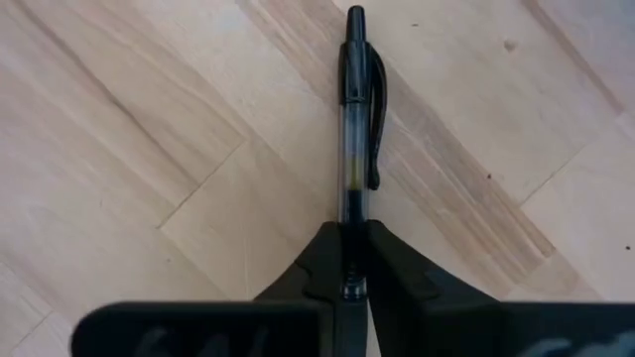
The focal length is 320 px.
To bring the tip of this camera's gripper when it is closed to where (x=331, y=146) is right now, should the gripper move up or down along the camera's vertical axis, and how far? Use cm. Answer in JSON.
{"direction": "up", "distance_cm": 3.0}

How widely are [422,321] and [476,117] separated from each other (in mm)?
78

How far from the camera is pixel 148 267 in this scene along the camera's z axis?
0.367 feet

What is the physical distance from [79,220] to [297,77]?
0.09 meters

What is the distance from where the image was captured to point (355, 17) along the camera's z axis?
0.10 meters

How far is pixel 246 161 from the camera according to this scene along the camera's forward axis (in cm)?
11.0

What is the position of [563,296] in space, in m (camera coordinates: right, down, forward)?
(0.091, 0.043, 0.119)

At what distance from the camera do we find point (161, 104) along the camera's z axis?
10.6cm

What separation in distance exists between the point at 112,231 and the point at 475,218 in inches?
4.97

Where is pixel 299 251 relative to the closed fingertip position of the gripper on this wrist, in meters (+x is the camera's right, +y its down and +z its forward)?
(-0.018, 0.007, 0.006)

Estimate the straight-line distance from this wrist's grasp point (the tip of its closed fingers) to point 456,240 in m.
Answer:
0.04

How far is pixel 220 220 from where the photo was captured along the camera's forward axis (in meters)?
0.11

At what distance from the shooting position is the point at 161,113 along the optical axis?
0.11 meters

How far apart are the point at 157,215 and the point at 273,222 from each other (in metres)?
0.04

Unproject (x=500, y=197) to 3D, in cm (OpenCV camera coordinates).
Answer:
(6.4, 0.6, 11.2)

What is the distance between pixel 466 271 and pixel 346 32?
3.61 inches

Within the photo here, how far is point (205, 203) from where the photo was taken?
111 mm

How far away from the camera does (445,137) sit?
107 mm

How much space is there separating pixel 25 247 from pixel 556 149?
186mm

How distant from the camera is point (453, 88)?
107 mm

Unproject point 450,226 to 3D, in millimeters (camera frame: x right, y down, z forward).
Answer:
(46, 16, 112)

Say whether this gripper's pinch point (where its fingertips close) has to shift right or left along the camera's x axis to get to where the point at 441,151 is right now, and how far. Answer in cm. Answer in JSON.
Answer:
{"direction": "right", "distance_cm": 3.0}
